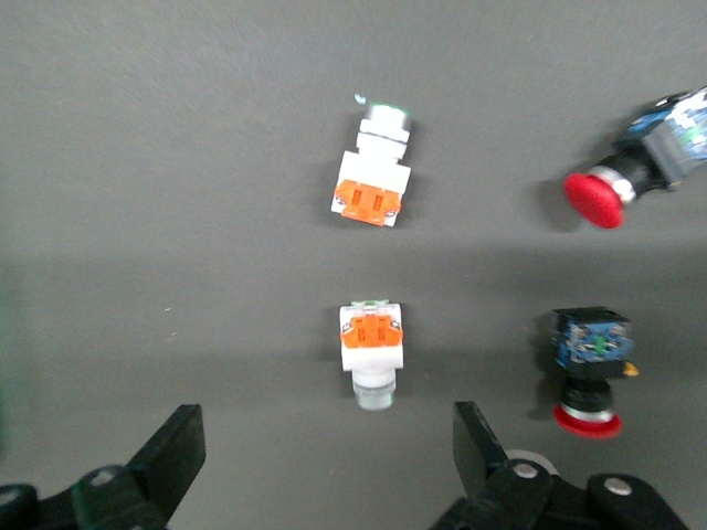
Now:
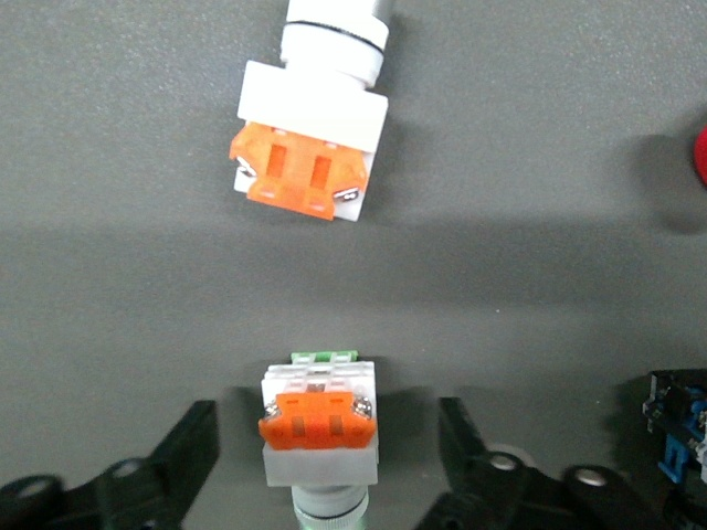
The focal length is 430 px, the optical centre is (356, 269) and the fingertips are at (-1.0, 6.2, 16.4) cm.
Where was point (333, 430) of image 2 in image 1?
[379, 336]
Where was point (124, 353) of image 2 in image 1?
[255, 300]
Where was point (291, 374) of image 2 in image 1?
[354, 310]
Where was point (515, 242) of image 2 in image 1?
[476, 238]
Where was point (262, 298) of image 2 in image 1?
[337, 268]
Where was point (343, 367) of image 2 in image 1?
[382, 306]
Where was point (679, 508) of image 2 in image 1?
[569, 384]
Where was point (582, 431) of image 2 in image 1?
[516, 346]
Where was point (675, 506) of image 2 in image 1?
[567, 384]
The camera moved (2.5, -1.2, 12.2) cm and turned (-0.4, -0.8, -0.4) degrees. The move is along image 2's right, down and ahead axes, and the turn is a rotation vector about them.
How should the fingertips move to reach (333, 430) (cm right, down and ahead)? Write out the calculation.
In image 1: (379, 336)
Lens distortion: small
Without the rotation = (379, 336) rotated by (0.4, 0.8, 0.4) degrees = (385, 333)
Shift in y = 333 − 430 = -97 px
Pixels from centre = 333 − 269 = 64 px
Depth = (focal length × move down − pixels from centre × move ahead) ÷ shift = (430 × (-1.2) − 64 × 12.2) ÷ (-97) = (-516 − 780.8) ÷ (-97) = -1296.8 ÷ (-97) = 13.4 cm
Right of the camera = (x − centre x) × depth ÷ focal length = (333 − 356) × 13.4 ÷ 430 = -0.7 cm
Down from the camera = (y − centre y) × depth ÷ focal length = (430 − 269) × 13.4 ÷ 430 = 5.0 cm
Offset = (right, down, depth) − fingertips = (-0.7, 5.0, 13.4) − (-1.0, 6.2, 16.4) = (0.3, -1.2, -3.0) cm
Would closing now pinch that exact spot? maybe
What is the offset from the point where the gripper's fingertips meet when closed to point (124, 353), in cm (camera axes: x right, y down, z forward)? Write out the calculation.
In image 1: (255, 300)
Lens distortion: small
Without the rotation = (255, 300) rotated by (0.4, 0.8, 0.4) degrees = (261, 296)
Shift in x = 261 − 124 = 137 px
Pixels from centre = 261 − 356 = -95 px
Depth = (focal length × move right − pixels from centre × move ahead) ÷ shift = (430 × 2.5 − (-95) × 12.2) ÷ 137 = (1075 − (-1159)) ÷ 137 = 2234 ÷ 137 = 16.3 cm
Right of the camera ≈ -8.9 cm
Down from the camera ≈ 3.2 cm
Offset = (right, down, depth) − fingertips = (-8.9, 3.2, 16.3) − (-1.0, 6.2, 16.4) = (-7.9, -3.0, -0.1) cm
Would closing now pinch that exact spot? no
